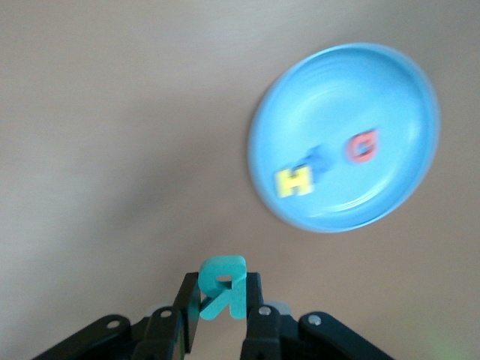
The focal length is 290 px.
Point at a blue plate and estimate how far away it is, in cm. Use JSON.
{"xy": [344, 135], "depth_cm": 31.8}
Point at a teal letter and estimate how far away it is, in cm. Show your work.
Pixel: (222, 288)
Opposite edges: (199, 288), (245, 288)
Apparent size = 245 - 199 = 46 px
True size: about 2.3 cm
Distance = focal length * true size / apparent size = 290 * 2.3 / 46 = 14.5 cm
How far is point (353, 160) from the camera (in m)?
0.327
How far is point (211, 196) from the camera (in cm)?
33.4
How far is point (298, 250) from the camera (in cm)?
36.8
